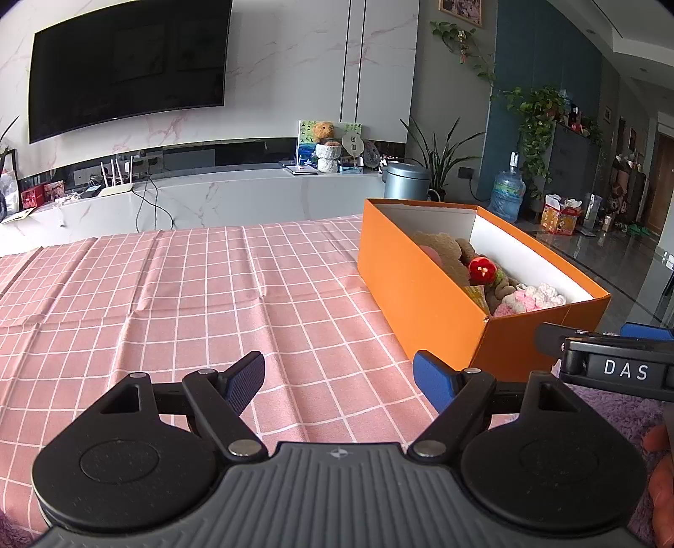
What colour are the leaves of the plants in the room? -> The leaves of the plants are green.
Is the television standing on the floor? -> No, the television is mounted up on the wall.
How much distance separates the camera from the white TV bench at (211, 202), in cm? Number only. -> 147
What's the camera's distance to the surface at (469, 97), in cm? Number only. -> 187
Tell me if the pink checked tablecloth at (169, 304) is farther away than the surface at (414, 43). Write 1 for yes and 0 for no. -> 0
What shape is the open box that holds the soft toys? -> The open box is rectangular.
Who's closer to the camera, the surface at (584, 232) or the surface at (213, 157)? -> surface at (213, 157)
